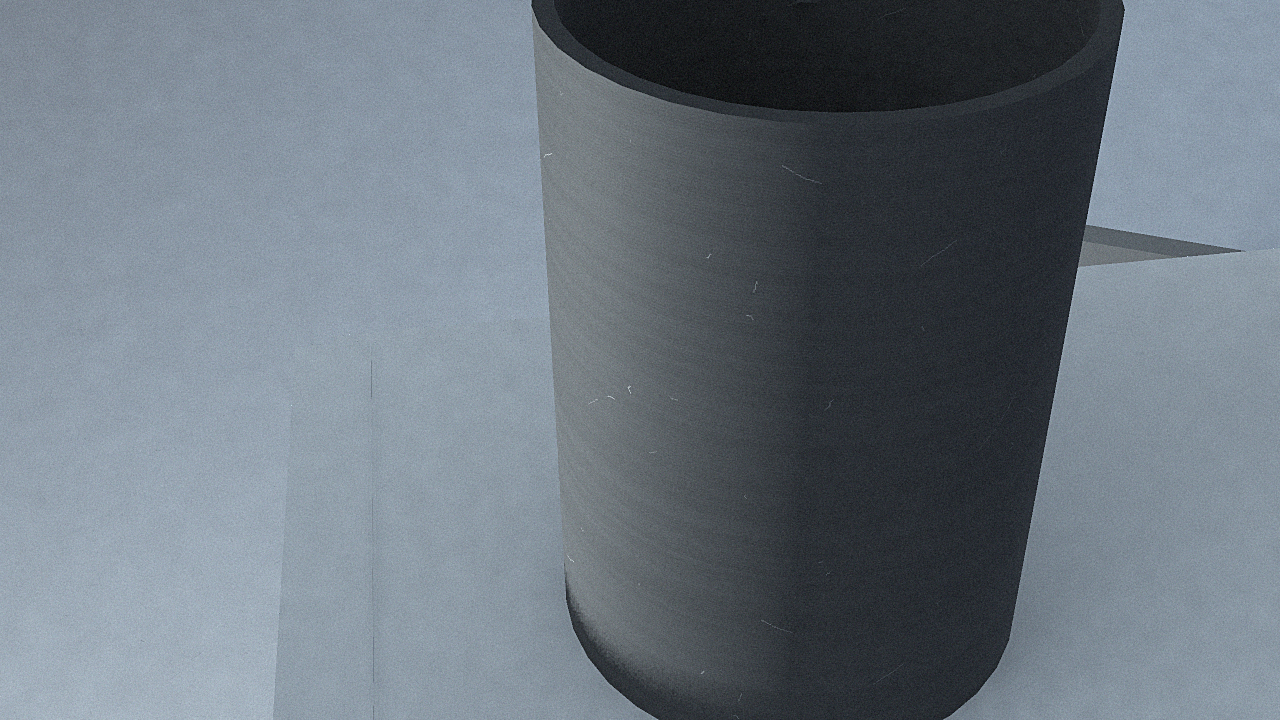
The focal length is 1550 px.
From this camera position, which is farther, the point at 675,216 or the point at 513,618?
the point at 513,618

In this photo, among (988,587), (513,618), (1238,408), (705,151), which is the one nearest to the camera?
(705,151)

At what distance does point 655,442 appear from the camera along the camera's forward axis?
21.8cm

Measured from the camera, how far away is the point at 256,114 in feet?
9.797

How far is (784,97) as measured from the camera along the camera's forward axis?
0.262 m

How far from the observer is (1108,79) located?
200mm

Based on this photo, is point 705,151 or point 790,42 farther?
point 790,42

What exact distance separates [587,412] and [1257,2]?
348.0cm

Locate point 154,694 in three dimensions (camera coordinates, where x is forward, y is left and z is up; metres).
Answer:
(1.812, 0.569, -0.392)

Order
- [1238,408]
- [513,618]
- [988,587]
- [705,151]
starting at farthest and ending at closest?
[1238,408] → [513,618] → [988,587] → [705,151]

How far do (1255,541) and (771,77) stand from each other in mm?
124

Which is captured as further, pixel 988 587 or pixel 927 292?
pixel 988 587

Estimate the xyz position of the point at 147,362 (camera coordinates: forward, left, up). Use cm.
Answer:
(234.0, 74.5, -0.4)

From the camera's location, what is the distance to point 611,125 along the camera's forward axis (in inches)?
7.60

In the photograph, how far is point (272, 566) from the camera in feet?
6.501

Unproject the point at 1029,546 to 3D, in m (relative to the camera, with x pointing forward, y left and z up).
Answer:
(0.284, -0.072, -0.034)

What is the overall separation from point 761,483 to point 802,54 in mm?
82

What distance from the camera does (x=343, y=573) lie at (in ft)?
0.919

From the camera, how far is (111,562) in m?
1.992

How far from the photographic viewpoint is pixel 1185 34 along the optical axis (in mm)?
3218

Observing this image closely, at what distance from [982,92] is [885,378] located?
67 mm

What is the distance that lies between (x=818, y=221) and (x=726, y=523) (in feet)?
0.172

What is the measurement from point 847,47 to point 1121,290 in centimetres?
12.7
